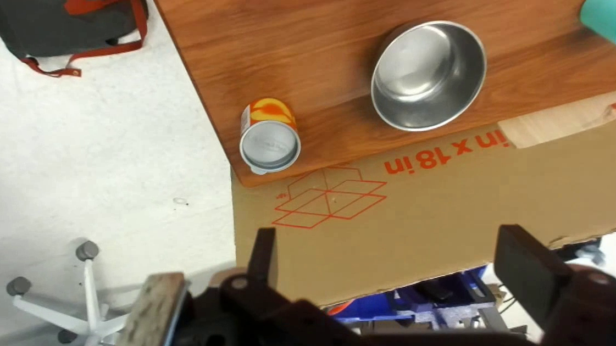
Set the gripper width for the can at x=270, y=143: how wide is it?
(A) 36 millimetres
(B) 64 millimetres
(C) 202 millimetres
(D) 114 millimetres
(B) 64 millimetres
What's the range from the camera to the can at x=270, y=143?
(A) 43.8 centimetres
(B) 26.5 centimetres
(A) 43.8 centimetres
